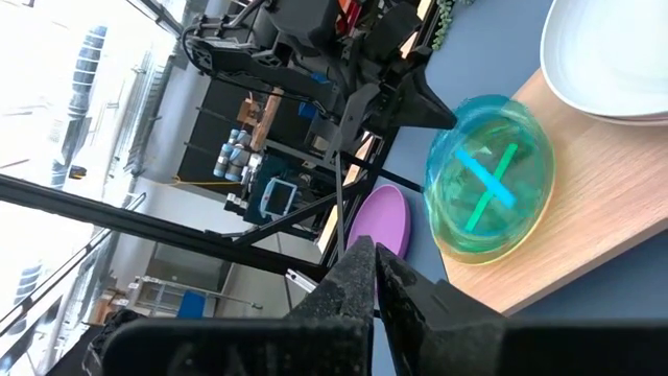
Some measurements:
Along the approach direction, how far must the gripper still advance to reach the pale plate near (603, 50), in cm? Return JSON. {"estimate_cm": 18.6}
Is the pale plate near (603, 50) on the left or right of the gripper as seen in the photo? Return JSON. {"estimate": "right"}
